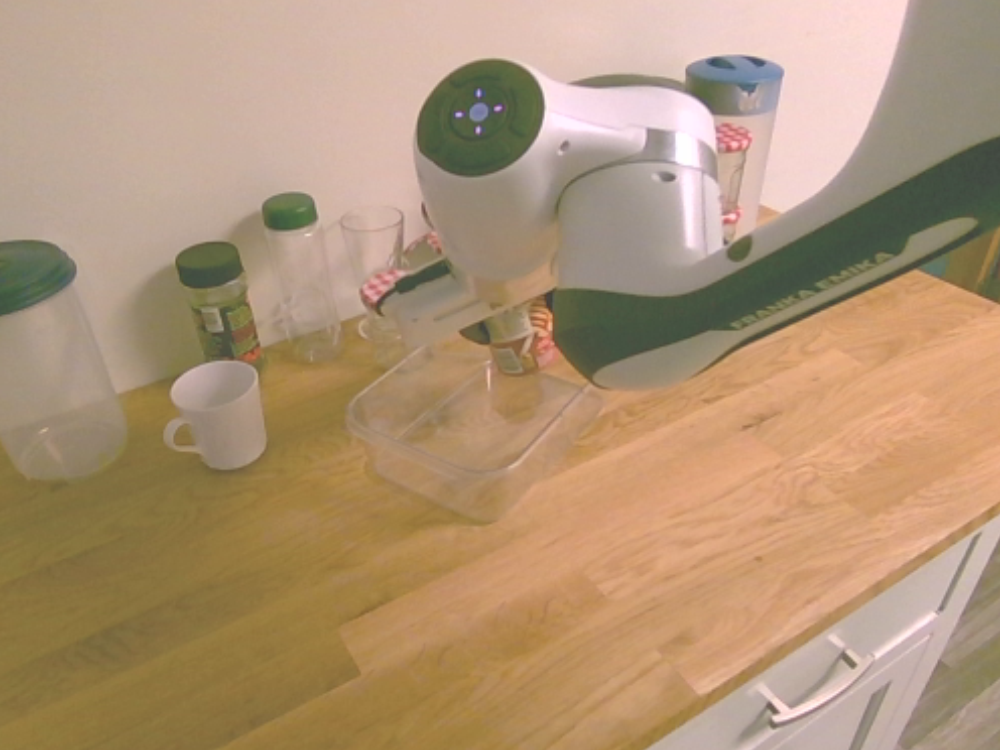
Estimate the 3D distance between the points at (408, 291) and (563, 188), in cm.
16.4
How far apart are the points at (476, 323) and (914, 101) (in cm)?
41.9
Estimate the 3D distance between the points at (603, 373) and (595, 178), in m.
0.11
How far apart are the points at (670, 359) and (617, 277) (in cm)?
5.4
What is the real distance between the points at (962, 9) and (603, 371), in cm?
23.0
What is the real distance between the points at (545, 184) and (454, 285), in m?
0.16
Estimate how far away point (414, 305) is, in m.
0.59
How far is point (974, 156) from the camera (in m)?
0.30
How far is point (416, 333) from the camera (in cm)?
63.7
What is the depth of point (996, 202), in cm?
31.7
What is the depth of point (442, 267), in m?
0.58
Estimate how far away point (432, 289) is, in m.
0.59
